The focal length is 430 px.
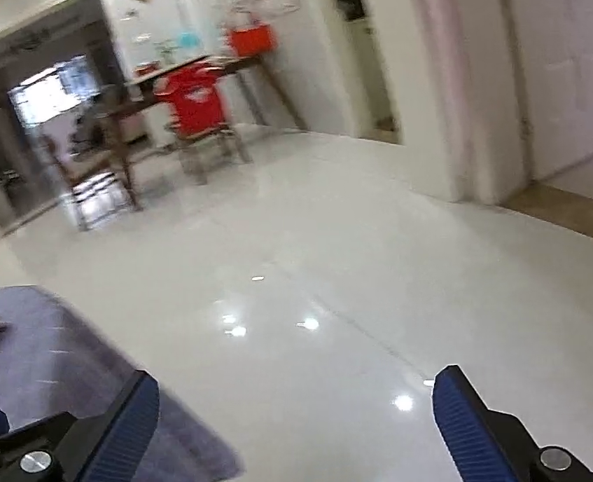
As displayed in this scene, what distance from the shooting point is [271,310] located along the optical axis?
57.06 inches

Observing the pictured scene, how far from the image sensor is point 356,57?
266.4cm

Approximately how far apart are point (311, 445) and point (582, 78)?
6.064 feet

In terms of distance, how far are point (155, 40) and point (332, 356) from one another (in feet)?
13.654

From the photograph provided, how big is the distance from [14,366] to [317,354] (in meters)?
0.976

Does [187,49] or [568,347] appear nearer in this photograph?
[568,347]

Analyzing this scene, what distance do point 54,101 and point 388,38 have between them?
4122mm

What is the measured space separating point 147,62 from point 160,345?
145.76 inches

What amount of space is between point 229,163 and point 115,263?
1254mm

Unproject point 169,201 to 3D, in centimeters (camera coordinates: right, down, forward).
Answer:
(-86.6, -27.4, 285.2)

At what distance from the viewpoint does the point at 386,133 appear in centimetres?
271.6

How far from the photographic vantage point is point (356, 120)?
279.8cm

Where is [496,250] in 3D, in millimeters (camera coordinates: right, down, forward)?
(676, 27, 1358)

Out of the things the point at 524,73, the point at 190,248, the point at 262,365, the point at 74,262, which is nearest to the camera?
the point at 262,365

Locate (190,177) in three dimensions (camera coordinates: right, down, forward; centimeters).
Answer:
(-80.1, -48.2, 317.6)

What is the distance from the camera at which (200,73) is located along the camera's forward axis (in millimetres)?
2677

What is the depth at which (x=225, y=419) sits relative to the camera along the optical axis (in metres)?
1.078

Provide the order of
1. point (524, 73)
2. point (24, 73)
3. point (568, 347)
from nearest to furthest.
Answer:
point (568, 347) → point (524, 73) → point (24, 73)

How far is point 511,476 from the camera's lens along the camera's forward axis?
64 mm

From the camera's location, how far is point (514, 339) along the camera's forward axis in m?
1.011

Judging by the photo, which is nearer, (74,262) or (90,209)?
(74,262)

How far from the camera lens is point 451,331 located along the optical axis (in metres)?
1.116

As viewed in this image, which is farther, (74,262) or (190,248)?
(74,262)
